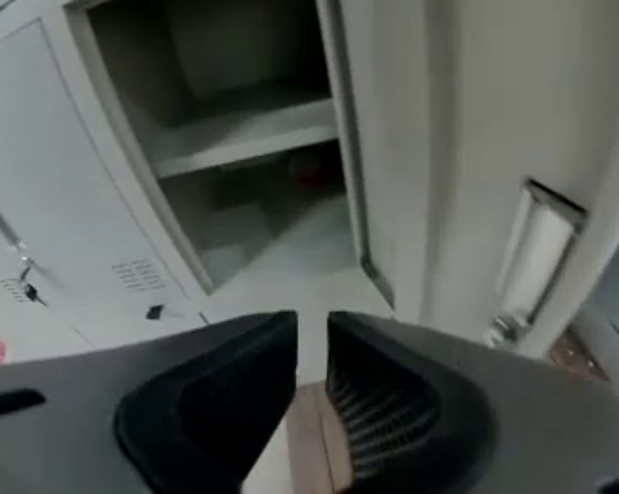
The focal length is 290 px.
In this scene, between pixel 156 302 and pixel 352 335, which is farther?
pixel 156 302

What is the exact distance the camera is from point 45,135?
0.809ft

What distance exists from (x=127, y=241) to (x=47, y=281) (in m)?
0.201

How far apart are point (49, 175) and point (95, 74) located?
149 mm

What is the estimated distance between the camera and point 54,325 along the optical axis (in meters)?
0.475

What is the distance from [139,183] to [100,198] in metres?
0.063

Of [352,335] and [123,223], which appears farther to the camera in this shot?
[123,223]

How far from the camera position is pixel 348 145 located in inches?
11.92

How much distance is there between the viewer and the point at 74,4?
0.167m

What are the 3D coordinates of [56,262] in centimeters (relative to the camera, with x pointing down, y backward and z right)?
(4.4, -37.0, -38.3)

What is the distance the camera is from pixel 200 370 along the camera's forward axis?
0.070 m

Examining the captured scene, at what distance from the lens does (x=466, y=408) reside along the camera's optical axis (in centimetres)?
5.4

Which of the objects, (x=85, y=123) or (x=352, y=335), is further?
(x=85, y=123)

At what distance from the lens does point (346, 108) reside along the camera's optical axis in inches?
10.82

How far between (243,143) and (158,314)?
32.2cm

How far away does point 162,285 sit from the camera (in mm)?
427

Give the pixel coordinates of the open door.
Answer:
[535,35]

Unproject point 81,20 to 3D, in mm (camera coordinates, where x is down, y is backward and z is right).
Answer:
(-213, -187, -236)
